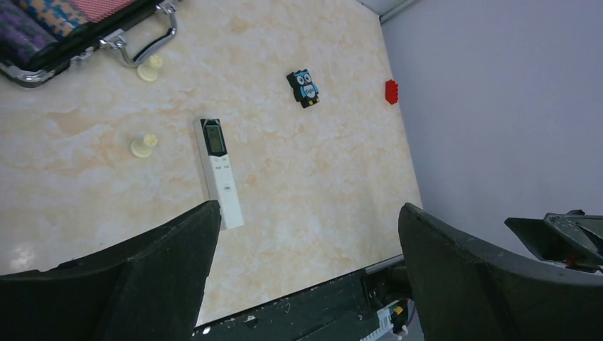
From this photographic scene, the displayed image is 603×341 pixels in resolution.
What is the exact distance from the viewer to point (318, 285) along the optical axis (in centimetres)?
51.2

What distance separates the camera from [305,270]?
500 mm

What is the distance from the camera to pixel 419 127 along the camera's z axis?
0.92 metres

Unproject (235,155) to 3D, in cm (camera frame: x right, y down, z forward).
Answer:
(-10.7, -2.3, 46.0)

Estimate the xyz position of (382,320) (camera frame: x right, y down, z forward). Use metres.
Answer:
(0.148, 0.292, 0.596)

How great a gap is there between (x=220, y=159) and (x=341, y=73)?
16.72 inches

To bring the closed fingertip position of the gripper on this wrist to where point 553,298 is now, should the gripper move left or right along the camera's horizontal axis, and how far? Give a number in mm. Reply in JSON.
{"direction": "right", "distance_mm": 44}

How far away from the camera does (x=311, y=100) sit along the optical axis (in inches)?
23.18

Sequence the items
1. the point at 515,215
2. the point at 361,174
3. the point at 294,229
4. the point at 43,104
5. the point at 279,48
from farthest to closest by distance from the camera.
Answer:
the point at 515,215
the point at 361,174
the point at 279,48
the point at 294,229
the point at 43,104

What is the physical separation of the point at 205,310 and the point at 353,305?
283 millimetres

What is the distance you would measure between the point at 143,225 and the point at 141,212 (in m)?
0.02

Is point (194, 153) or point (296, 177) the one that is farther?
point (296, 177)

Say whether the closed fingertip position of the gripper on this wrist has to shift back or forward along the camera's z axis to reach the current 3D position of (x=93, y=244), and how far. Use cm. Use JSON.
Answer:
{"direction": "forward", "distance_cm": 16.3}

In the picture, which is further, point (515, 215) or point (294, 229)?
point (515, 215)

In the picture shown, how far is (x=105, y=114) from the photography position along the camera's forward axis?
34.9 cm

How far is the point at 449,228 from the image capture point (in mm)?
106

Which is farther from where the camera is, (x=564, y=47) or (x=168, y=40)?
(x=564, y=47)

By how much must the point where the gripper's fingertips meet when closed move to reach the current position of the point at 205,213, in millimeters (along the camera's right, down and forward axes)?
(-42, -1, -20)

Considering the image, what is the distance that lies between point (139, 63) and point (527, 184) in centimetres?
83.7

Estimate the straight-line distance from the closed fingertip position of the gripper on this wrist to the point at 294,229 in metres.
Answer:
0.36

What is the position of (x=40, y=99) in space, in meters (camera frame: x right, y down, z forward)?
(-0.271, -0.073, 0.310)

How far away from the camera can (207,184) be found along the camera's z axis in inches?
16.30

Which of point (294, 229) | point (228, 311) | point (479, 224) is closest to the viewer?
point (228, 311)

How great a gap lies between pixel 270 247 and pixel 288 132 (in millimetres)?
205

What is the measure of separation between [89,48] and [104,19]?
0.05 meters

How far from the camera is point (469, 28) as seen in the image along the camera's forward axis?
32.35 inches

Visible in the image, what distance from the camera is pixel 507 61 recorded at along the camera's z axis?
759 mm
